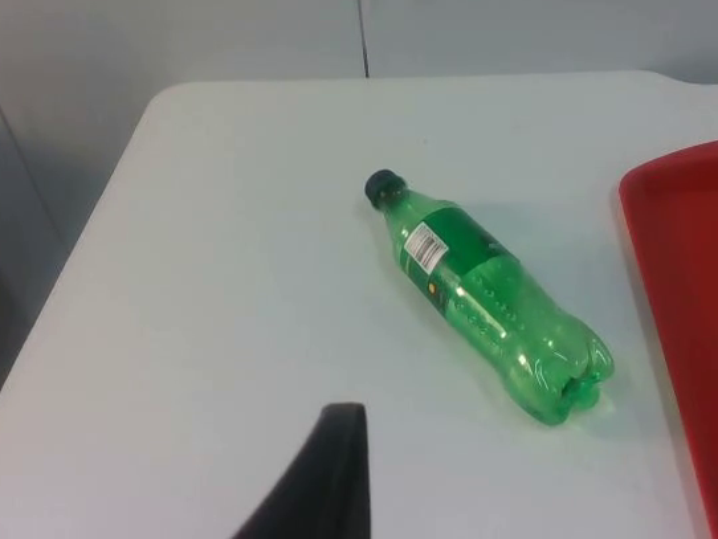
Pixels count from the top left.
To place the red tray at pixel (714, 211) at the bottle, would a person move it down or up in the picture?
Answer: down
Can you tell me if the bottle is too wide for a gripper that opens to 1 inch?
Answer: yes
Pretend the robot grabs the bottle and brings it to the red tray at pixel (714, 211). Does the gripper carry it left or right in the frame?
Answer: right
